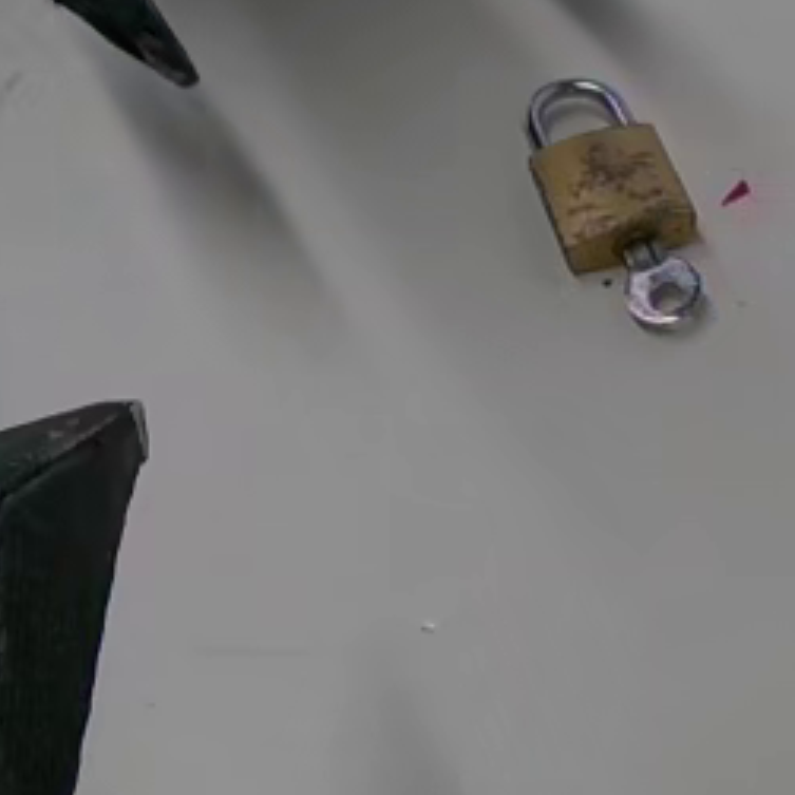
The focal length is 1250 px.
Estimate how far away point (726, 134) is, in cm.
23.6
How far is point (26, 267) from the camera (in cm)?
23.8
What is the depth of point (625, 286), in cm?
21.6
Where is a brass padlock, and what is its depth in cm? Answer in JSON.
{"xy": [609, 188], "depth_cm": 21.8}
